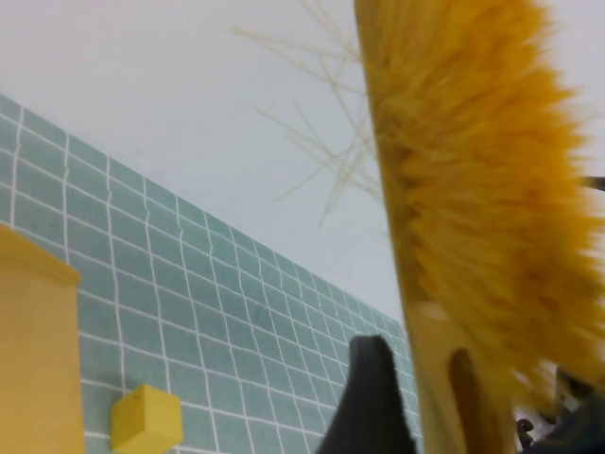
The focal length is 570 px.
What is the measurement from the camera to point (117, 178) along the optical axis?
63.9 cm

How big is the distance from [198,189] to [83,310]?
279 mm

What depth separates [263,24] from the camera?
1.898 ft

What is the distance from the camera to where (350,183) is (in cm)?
79.6

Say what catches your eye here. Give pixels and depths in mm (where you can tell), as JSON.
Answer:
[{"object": "white wall", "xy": [188, 96], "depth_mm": 619}, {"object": "brush", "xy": [482, 190]}]

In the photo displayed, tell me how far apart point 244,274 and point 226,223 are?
83 millimetres

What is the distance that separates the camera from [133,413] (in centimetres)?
41.9

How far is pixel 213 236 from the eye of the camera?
733mm

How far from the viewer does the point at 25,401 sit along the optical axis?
15.09 inches

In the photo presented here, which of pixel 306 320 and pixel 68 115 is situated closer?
pixel 68 115

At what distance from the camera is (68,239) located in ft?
1.702

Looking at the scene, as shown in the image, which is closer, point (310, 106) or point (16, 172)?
point (16, 172)

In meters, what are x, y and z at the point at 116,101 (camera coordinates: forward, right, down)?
(0.602, -0.191, -0.140)

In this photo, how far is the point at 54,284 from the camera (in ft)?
1.531

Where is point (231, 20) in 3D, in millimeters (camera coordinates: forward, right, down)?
(566, -67, -212)

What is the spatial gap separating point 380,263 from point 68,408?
2.095 ft

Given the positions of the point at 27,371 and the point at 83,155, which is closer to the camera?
the point at 27,371

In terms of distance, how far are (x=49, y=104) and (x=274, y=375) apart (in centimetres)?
38.0
